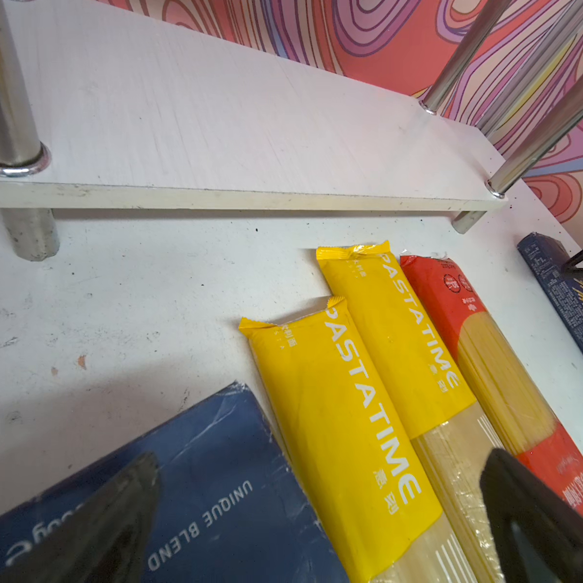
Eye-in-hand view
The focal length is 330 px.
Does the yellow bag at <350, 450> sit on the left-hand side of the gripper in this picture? no
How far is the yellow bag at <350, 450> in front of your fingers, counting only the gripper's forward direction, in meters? About 0.069 m.
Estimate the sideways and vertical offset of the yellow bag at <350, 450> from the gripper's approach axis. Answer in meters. 0.020 m to the right, 0.079 m down.
